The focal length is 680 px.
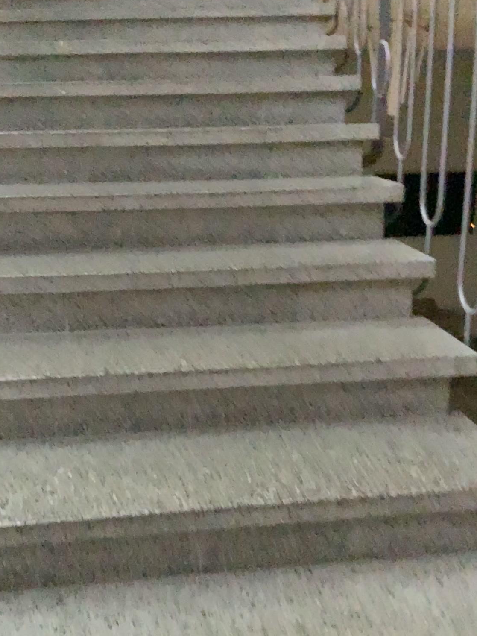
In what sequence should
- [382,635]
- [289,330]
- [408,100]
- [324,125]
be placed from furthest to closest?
1. [324,125]
2. [408,100]
3. [289,330]
4. [382,635]

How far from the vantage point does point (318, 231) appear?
203 centimetres

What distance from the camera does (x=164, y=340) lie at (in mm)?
1677

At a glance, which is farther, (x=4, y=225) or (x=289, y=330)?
(x=4, y=225)

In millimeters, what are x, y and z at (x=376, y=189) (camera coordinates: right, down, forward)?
(405, -377, 2039)

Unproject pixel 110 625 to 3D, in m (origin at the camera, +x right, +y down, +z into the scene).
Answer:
(-0.22, 0.53, 1.16)

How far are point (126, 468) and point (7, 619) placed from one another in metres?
0.35

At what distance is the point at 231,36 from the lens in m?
2.95

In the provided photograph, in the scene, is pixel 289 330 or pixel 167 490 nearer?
pixel 167 490

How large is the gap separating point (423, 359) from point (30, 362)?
2.96 feet

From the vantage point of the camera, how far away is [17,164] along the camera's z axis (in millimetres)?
2225

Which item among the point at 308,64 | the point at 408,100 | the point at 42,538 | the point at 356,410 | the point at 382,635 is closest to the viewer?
the point at 382,635

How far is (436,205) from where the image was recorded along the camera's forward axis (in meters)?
1.86

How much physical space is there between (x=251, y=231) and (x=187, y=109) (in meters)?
0.71

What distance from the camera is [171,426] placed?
1.54 m

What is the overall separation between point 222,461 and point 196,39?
2109mm

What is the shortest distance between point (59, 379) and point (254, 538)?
1.74 feet

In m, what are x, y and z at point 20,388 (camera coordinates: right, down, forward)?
(-0.46, 0.15, 1.44)

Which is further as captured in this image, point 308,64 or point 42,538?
point 308,64

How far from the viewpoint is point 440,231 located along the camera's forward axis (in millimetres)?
1875

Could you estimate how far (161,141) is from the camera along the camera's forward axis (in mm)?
2228

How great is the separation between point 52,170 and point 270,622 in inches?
62.6

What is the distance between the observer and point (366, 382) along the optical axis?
1545 millimetres
